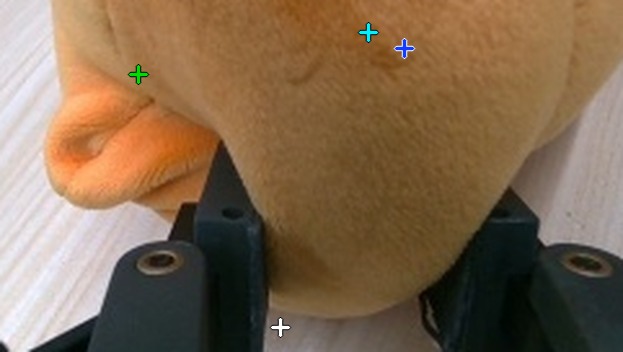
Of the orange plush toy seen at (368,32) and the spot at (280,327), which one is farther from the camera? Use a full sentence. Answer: Ranking the spot at (280,327) and the orange plush toy seen at (368,32) by depth, the farther comes out as the spot at (280,327).
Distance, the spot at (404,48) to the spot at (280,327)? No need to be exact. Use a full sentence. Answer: Measured point to point, the spot at (404,48) and the spot at (280,327) are 8 cm apart.
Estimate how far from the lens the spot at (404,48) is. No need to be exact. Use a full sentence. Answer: Along the camera's viewing axis, the spot at (404,48) is 7 cm out.
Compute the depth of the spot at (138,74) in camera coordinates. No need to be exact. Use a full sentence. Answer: The spot at (138,74) has a depth from the camera of 8 cm.
